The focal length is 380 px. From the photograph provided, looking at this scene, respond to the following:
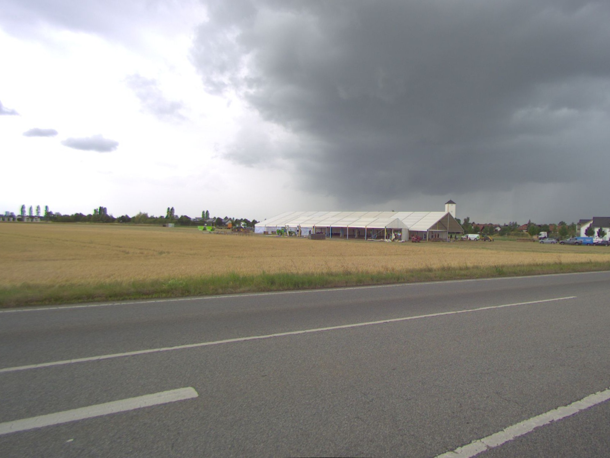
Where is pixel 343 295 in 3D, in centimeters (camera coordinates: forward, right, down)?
(910, 95, 154)

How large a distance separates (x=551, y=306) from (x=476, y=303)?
1.52m

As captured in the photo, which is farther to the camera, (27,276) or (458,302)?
(27,276)

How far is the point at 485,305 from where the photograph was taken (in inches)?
306

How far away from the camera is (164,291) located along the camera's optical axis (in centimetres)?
922

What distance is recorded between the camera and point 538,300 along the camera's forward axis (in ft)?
27.4

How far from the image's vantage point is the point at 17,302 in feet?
25.7

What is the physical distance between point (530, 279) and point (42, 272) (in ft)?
52.9

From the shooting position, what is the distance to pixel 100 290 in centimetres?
879

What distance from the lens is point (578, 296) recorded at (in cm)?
904

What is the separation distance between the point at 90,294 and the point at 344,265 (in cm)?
963

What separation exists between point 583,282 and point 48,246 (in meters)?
31.2

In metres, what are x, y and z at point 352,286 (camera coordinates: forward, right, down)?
(10.53, 1.34, 1.54)

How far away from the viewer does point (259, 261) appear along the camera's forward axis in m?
17.4

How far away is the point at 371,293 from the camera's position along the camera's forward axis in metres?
9.36

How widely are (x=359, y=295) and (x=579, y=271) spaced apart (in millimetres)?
12491

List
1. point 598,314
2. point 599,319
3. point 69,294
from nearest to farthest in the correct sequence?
point 599,319 < point 598,314 < point 69,294

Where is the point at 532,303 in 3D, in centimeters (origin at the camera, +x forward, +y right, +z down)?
(796, 504, 157)

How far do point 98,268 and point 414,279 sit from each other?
10.9 meters

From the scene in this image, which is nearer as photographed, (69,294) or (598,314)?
(598,314)

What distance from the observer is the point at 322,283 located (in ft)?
35.5

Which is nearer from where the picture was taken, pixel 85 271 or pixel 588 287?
pixel 588 287

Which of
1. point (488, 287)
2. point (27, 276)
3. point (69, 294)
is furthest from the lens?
point (27, 276)
